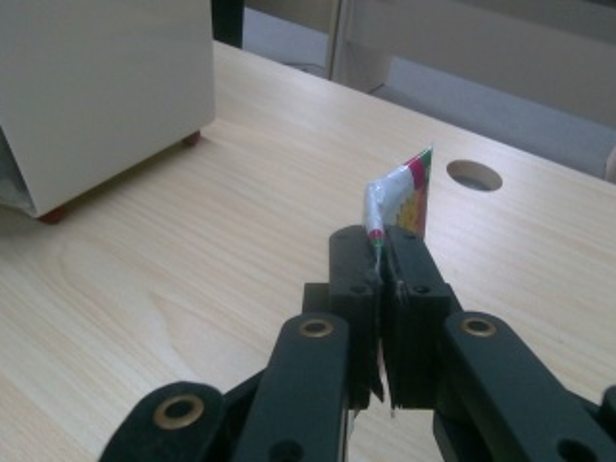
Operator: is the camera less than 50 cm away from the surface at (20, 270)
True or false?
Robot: true
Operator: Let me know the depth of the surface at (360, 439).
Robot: 18.2 cm
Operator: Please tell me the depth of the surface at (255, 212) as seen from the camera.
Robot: 29.0 cm
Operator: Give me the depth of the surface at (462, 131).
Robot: 41.8 cm
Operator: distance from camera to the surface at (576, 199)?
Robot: 34.5 cm
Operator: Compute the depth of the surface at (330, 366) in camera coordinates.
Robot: 6.0 cm
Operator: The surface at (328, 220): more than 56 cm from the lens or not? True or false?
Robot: false
